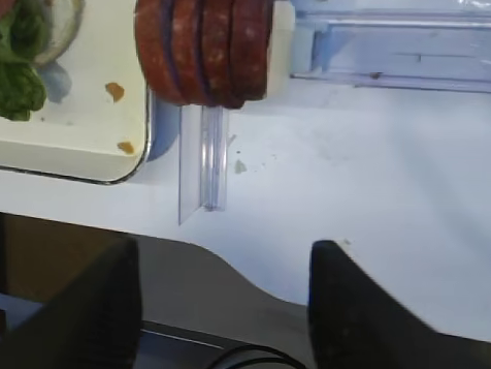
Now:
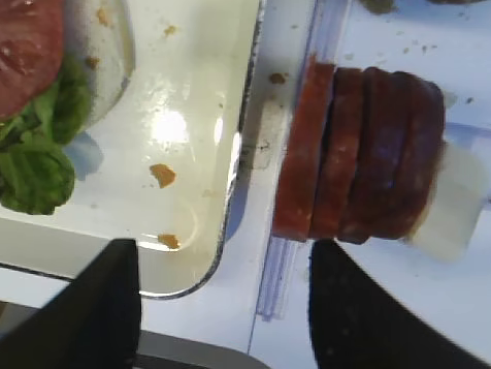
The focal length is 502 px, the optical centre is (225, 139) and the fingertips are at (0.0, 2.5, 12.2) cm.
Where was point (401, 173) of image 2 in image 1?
[233, 26]
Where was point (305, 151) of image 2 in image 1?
[148, 9]
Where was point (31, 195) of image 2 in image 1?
[6, 99]
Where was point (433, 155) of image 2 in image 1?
[260, 10]
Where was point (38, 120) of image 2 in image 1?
[0, 35]
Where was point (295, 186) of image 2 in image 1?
[146, 38]
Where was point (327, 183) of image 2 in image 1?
[175, 38]
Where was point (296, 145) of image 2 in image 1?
[142, 7]
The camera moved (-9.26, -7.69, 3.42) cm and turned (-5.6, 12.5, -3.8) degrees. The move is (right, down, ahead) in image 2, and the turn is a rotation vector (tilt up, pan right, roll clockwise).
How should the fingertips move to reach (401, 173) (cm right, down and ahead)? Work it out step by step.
Match in image 1: (233, 26)
Lens distortion: small
Without the rotation = (233, 26) rotated by (5.6, -12.5, 3.8) degrees = (130, -33)
Parallax in x = 130 - 401 = -271 px
Pixels from centre = 130 - 225 = -95 px
Depth = (focal length * move right - pixels from centre * move ahead) / parallax = (502 * (-9.26) - (-95) * 3.42) / (-271) = (-4648.52 - (-324.9)) / (-271) = -4323.62 / (-271) = 16.0 cm
Right of the camera = (x - centre x) * depth / focal length = (401 - 225) * 16.0 / 502 = 5.6 cm
Down from the camera = (y - centre y) * depth / focal length = (173 - 139) * 16.0 / 502 = 1.1 cm
From the fingertips = (right, down, depth) - fingertips = (5.6, 1.1, 16.0) - (0.0, 2.5, 12.2) = (5.6, -1.4, 3.8) cm
If I closed now, would that point be between the fingertips? no
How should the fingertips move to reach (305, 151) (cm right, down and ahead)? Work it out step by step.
Match in image 1: (148, 9)
Lens distortion: small
Without the rotation = (148, 9) rotated by (5.6, -12.5, 3.8) degrees = (37, -64)
Parallax in x = 37 - 305 = -268 px
Pixels from centre = 37 - 225 = -188 px
Depth = (focal length * move right - pixels from centre * move ahead) / parallax = (502 * (-9.26) - (-188) * 3.42) / (-268) = (-4648.52 - (-642.96)) / (-268) = -4005.56 / (-268) = 14.9 cm
Right of the camera = (x - centre x) * depth / focal length = (305 - 225) * 14.9 / 502 = 2.4 cm
Down from the camera = (y - centre y) * depth / focal length = (151 - 139) * 14.9 / 502 = 0.4 cm
From the fingertips = (right, down, depth) - fingertips = (2.4, 0.4, 14.9) - (0.0, 2.5, 12.2) = (2.4, -2.1, 2.7) cm
If I closed now, would that point be between the fingertips? no
